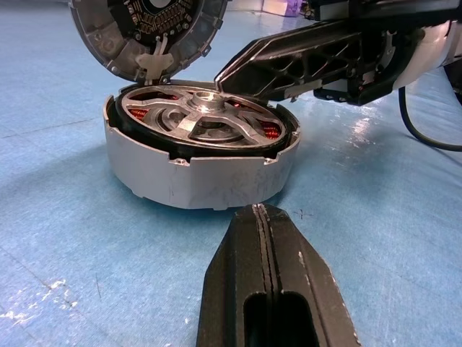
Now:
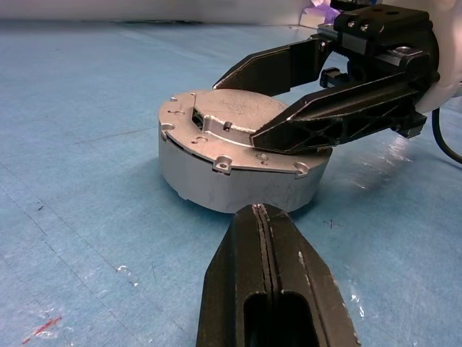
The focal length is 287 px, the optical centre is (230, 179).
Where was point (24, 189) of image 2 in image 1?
out of view
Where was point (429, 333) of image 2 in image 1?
[407, 326]
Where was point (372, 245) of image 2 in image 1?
[345, 234]
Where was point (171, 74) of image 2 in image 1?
hidden
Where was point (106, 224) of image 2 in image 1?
[39, 232]
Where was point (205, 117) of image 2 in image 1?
moved
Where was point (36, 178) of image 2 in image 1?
out of view
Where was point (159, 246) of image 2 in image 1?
[105, 253]
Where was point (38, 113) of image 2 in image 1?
out of view
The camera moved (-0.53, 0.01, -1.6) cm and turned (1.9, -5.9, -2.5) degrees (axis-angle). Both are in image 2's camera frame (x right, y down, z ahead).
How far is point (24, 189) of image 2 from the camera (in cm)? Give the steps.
Same point in image 1: out of view, so can't triangulate
Estimated depth ≈ 14.0 cm
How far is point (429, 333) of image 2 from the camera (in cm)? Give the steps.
Same point in image 1: (407, 326)
Lens distortion: small
Without the rotation = (407, 326) rotated by (-1.9, 5.9, 2.5) degrees = (447, 359)
Shift in y = 359 - 333 = 26 px
Pixels from centre = 359 - 179 = 180 px
Depth = (focal length * move down - pixels from centre * move ahead) / shift = (287 * 0.01 - 180 * (-1.6)) / 26 = (2.87 - (-288)) / 26 = 290.87 / 26 = 11.2 cm
